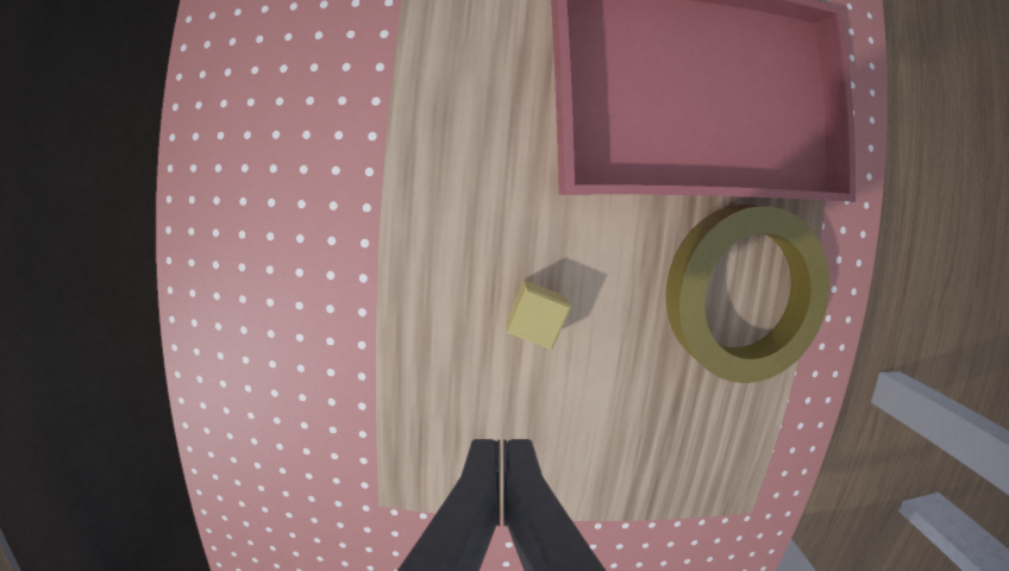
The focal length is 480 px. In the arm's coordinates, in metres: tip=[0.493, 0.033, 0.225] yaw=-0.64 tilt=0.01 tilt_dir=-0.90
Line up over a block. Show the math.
Block: pixel (538, 314)
Where the gripper would land: (500, 345)
Gap right in the picture ≈ 0.019 m
Gap up in the picture ≈ 0.026 m
Picture right, in the arm's axes = (cos(yaw), sin(yaw)) = (cos(-0.64), sin(-0.64)) = (0.802, -0.597)
Picture up, in the arm's axes = (-sin(yaw), cos(yaw)) = (0.597, 0.802)
Move = gap right × picture right + gap up × picture up = 0.019 × (0.802, -0.597) + 0.026 × (0.597, 0.802) = (0.031, 0.010) m
Target = tip + move = (0.493, 0.033) + (0.031, 0.010) = (0.524, 0.043) m
Distance to move = √(0.031² + 0.010²) = 0.033 m
Lined up before the move (within 0.02 m)? 0.033 ≥ 0.02, so no
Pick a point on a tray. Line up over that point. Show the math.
Tray: pixel (703, 99)
Where the gripper would land: (500, 345)
Gap right in the picture ≈ 0.118 m
Gap up in the picture ≈ 0.149 m
Picture right, in the arm's axes = (cos(yaw), sin(yaw)) = (cos(-0.64), sin(-0.64)) = (0.802, -0.597)
Picture up, in the arm's axes = (-sin(yaw), cos(yaw)) = (0.597, 0.802)
Move = gap right × picture right + gap up × picture up = 0.118 × (0.802, -0.597) + 0.149 × (0.597, 0.802) = (0.184, 0.049) m
Target = tip + move = (0.493, 0.033) + (0.184, 0.049) = (0.677, 0.082) m
Distance to move = √(0.184² + 0.049²) = 0.190 m
Lined up before the move (within 0.02 m)? 0.190 ≥ 0.02, so no
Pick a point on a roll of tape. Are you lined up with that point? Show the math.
Roll of tape: pixel (797, 308)
Where the gripper would land: (500, 345)
Gap right in the picture ≈ 0.189 m
Gap up in the picture ≈ 0.025 m
Picture right, in the arm's axes = (cos(yaw), sin(yaw)) = (cos(-0.64), sin(-0.64)) = (0.802, -0.597)
Picture up, in the arm's axes = (-sin(yaw), cos(yaw)) = (0.597, 0.802)
Move = gap right × picture right + gap up × picture up = 0.189 × (0.802, -0.597) + 0.025 × (0.597, 0.802) = (0.167, -0.093) m
Target = tip + move = (0.493, 0.033) + (0.167, -0.093) = (0.660, -0.060) m
Distance to move = √(0.167² + (-0.093)²) = 0.191 m
Lined up (within 0.02 m)? 0.191 ≥ 0.02, so no
